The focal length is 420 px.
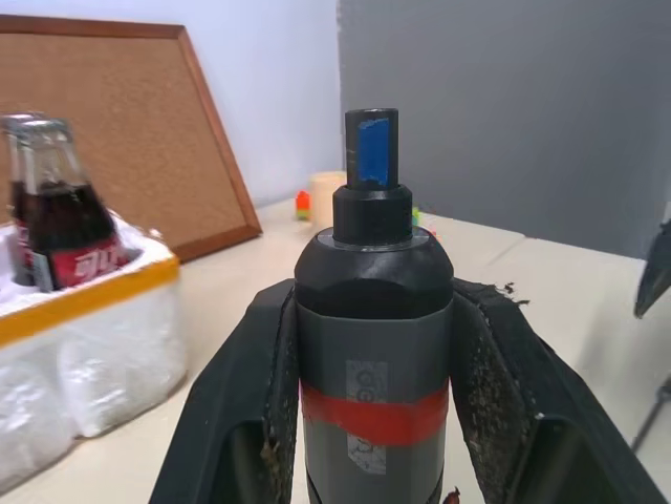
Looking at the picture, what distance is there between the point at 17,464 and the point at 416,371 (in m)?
0.252

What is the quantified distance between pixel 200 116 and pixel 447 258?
55.7cm

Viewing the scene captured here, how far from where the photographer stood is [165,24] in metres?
0.546

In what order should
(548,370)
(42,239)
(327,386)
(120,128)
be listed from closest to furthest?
(548,370) → (327,386) → (42,239) → (120,128)

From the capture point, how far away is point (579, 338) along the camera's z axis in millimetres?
328

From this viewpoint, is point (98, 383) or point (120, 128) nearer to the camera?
point (98, 383)

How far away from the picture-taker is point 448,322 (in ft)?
0.275

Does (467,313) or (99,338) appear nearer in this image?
(467,313)

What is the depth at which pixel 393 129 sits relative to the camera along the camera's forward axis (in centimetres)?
8.1

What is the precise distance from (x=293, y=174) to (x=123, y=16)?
356 mm

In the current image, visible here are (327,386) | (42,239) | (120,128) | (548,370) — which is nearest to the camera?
(548,370)

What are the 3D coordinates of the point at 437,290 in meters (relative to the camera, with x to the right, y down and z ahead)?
(0.020, 0.007, 0.079)

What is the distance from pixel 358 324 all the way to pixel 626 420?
25.6 cm

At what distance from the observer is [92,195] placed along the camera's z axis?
0.808ft

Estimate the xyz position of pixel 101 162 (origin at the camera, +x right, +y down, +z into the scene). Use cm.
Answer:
(-26.5, -10.4, 46.4)

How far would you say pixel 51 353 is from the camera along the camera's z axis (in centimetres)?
21.9

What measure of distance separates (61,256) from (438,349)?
23.4 centimetres

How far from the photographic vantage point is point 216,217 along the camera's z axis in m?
0.555

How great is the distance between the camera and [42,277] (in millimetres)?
238

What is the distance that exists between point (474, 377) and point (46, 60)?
21.62 inches

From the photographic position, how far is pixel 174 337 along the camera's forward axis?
274mm

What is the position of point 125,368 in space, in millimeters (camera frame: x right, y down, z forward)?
(-130, 70, 253)
